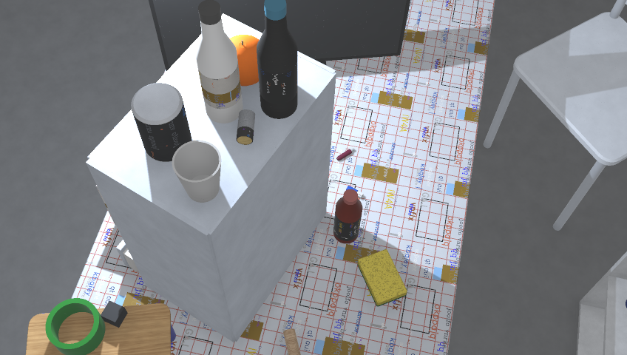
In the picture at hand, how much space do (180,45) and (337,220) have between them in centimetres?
54.5

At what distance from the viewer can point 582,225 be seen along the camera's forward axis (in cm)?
246.4

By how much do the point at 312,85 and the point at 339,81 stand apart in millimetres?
657

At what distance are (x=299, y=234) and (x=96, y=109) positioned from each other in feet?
4.605

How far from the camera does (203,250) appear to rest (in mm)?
1132

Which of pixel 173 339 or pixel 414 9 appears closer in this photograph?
pixel 173 339

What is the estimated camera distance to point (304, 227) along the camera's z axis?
5.096ft

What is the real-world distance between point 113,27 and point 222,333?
1731 millimetres

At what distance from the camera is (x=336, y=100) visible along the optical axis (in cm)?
182.5

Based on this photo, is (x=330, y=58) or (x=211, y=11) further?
(x=330, y=58)

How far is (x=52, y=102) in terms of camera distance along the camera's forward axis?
2678mm

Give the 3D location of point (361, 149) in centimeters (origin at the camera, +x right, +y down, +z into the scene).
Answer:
(11.6, -6.6, 175.4)

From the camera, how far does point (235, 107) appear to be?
45.05 inches

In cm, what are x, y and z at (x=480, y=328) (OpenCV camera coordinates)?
(51.9, 47.1, 227.9)

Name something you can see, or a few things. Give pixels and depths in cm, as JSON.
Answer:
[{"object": "cube", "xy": [114, 313], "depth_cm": 134.2}, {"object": "bottle", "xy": [277, 63], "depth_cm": 105.2}]

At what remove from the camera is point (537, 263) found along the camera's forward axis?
239.3 centimetres

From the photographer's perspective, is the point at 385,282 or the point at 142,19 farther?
the point at 142,19

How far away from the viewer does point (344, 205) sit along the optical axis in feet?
4.956
